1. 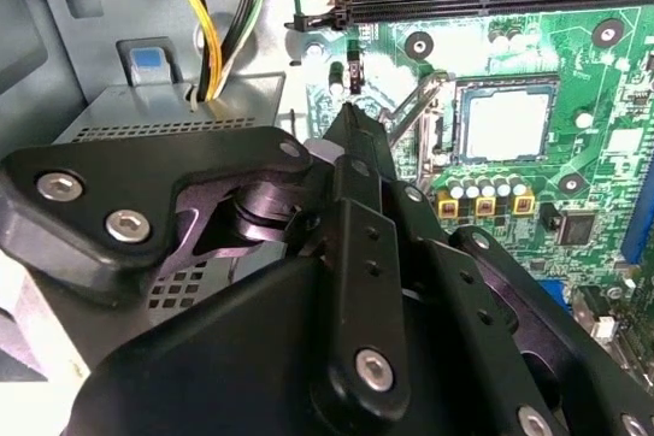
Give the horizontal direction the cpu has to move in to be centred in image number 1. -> left
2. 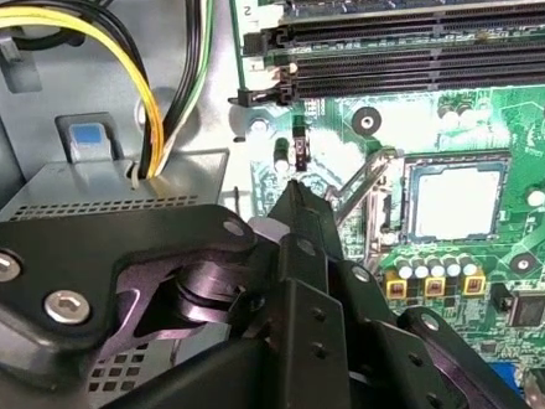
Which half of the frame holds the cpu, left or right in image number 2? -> right
